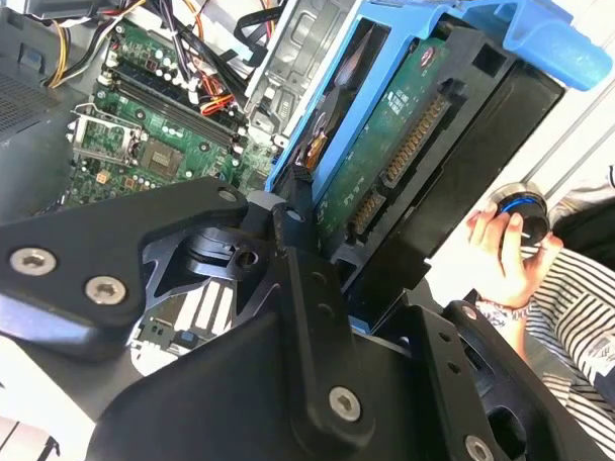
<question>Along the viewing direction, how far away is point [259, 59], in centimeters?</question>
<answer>26.0 cm</answer>
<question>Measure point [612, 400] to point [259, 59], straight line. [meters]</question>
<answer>0.723 m</answer>
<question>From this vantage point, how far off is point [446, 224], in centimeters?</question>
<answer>10.1 cm</answer>
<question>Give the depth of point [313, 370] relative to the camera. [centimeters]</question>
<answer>6.5 cm</answer>
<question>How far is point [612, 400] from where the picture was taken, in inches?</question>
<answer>24.3 in</answer>
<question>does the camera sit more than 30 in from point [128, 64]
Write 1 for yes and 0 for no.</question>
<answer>0</answer>
